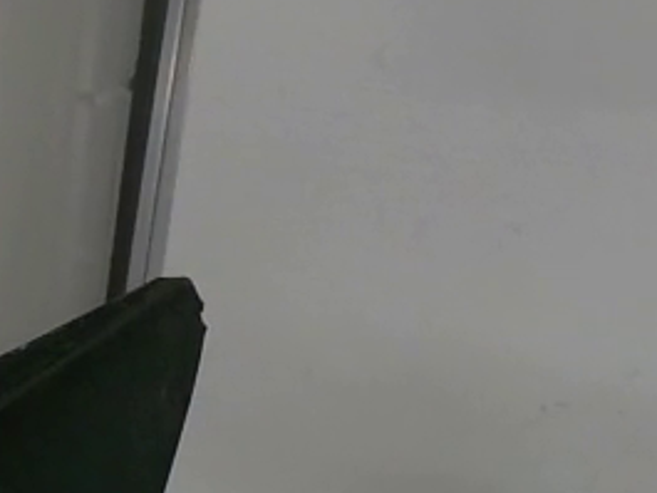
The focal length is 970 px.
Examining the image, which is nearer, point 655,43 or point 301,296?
point 655,43

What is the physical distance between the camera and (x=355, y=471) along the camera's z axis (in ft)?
1.39

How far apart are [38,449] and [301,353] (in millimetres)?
334

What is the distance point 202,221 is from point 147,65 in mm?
126

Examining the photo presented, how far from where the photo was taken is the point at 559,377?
0.38 m

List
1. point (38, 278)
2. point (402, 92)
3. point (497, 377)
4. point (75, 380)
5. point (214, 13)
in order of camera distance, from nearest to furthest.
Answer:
point (75, 380) < point (497, 377) < point (402, 92) < point (214, 13) < point (38, 278)

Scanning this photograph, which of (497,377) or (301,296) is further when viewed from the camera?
(301,296)

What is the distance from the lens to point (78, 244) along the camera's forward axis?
0.56 meters

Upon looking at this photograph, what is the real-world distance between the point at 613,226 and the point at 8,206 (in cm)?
30.4

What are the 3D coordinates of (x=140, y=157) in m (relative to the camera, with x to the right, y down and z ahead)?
(-0.100, -0.049, 0.553)

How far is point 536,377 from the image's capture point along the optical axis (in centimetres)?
38.0

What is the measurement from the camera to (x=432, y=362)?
15.95 inches

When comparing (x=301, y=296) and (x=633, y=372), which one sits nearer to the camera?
(x=633, y=372)

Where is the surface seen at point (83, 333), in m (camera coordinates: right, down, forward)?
(-0.029, 0.010, 0.125)

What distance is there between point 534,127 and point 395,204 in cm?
7.0

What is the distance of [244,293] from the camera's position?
1.505 ft

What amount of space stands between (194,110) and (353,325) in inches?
5.31

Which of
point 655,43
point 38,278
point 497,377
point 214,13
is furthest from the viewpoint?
point 38,278

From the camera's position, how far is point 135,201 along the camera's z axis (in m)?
0.55

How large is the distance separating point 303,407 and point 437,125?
13.7 cm

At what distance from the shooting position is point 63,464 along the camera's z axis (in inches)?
4.45

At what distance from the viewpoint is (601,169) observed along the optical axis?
0.37 metres

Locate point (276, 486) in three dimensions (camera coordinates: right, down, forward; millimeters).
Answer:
(-21, 105, 444)
